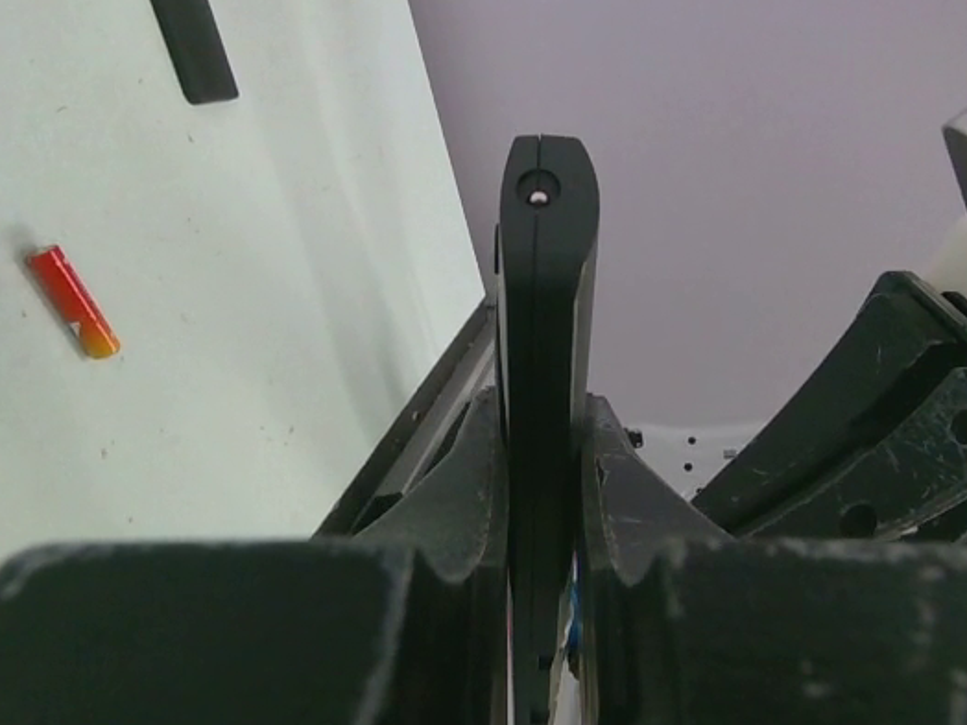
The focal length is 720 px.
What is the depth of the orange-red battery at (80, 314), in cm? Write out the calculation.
Physical size ≈ 4.2 cm
Edge pixels: (40, 251), (107, 356)
Size in pixels = √((107 − 40)² + (356 − 251)²) = 125 px
Distance from the camera = focal length × physical size / size in pixels = 720 × 4.2 / 125 = 24.2 cm
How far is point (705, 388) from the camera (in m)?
0.84
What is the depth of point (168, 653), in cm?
3.5
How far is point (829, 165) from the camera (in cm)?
73.0
